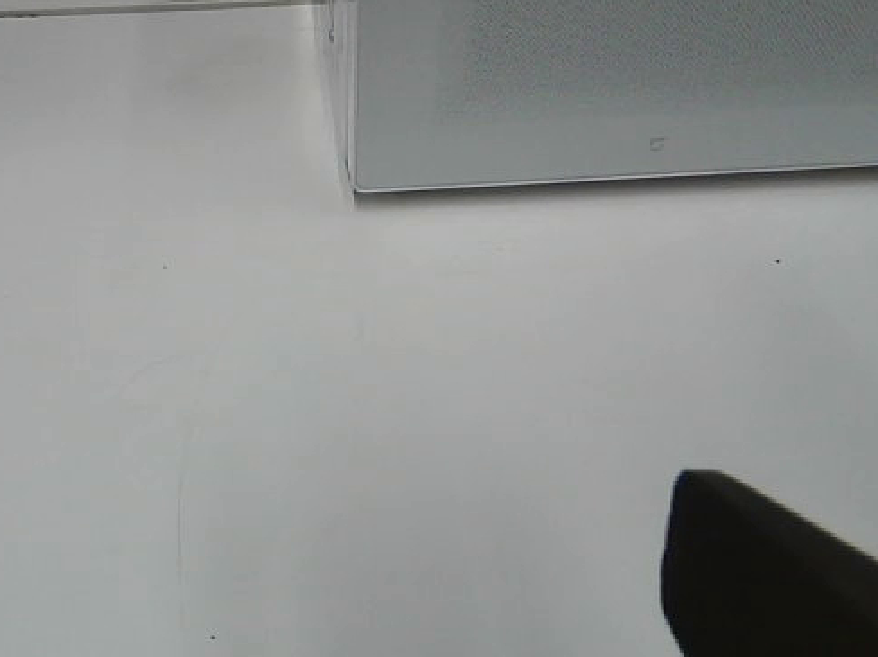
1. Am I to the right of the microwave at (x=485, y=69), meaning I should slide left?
No
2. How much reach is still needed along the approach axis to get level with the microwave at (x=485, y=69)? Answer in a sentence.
Along where the gripper points, the separation between its tips and the microwave at (x=485, y=69) is 0.395 metres.
